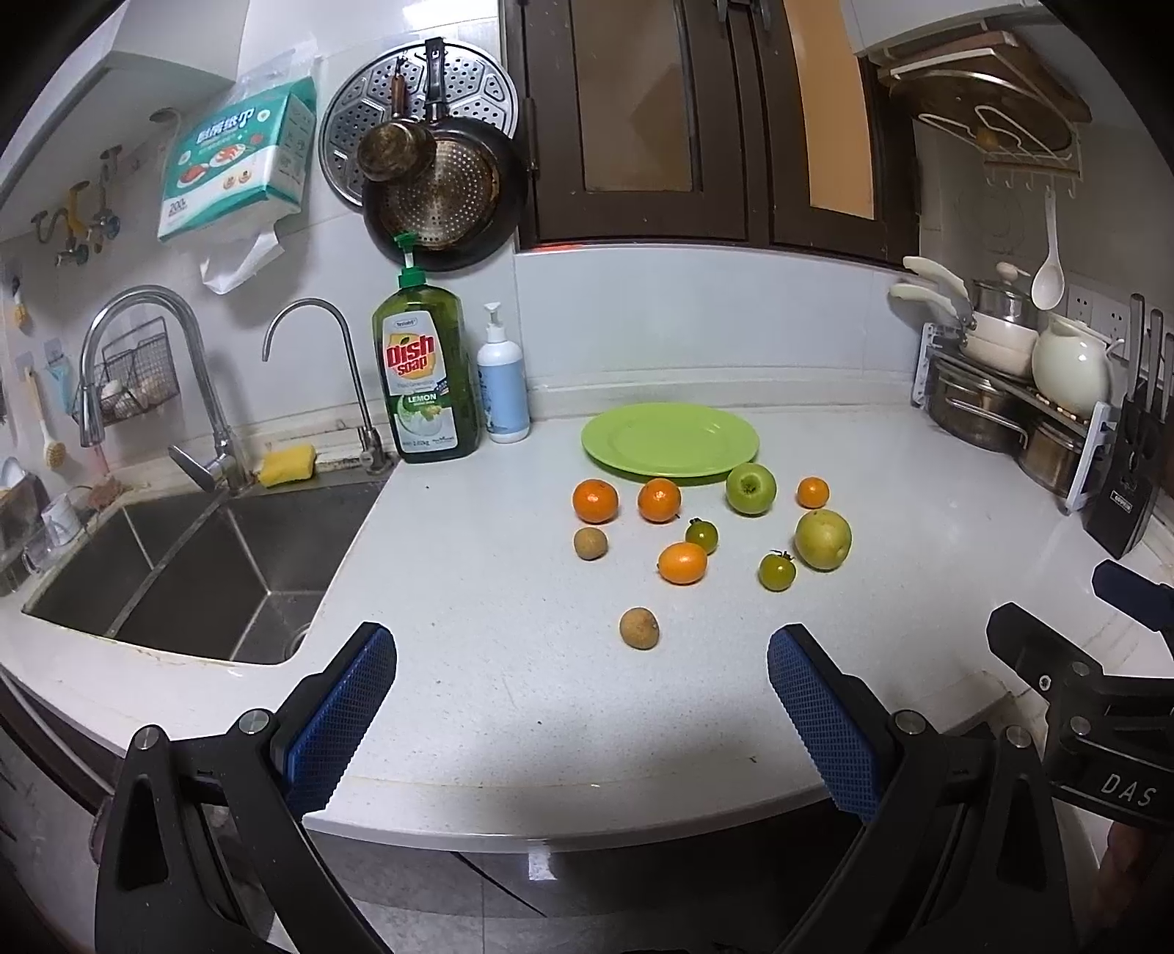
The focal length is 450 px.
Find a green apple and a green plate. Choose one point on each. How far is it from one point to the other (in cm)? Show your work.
Green apple: pixel (752, 488), depth ≈ 40.3 cm
Green plate: pixel (637, 439), depth ≈ 57.5 cm
Difference in the image plane ≈ 11.0 cm
Depth difference = 57.5 - 40.3 = 17.2 cm
Total distance = √(difference in the image plane² + depth difference²) = √(11.0² + 17.2²) = 20.4 cm
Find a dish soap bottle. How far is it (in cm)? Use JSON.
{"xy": [422, 356], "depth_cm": 49.3}
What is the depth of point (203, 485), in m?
0.502
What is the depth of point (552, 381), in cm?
65.7
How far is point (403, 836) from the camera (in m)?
0.184
